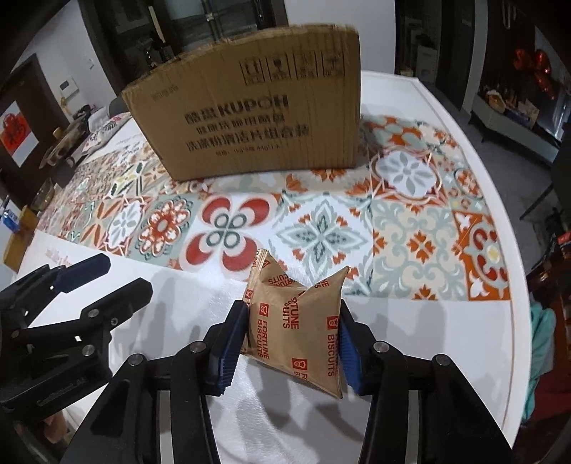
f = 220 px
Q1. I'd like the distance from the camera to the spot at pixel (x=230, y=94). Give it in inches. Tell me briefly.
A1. 5.9 inches or so.

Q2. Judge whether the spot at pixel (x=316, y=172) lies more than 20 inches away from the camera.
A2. No

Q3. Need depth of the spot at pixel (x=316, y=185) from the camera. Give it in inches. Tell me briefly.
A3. 8.6 inches, roughly.

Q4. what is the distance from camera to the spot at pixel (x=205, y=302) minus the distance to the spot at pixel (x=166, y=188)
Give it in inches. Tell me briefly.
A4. Something like -3.6 inches.

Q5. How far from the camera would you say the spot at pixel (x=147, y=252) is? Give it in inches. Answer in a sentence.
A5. It's roughly 8.3 inches from the lens.

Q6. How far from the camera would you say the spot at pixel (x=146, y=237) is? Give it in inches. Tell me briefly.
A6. Roughly 8.8 inches.

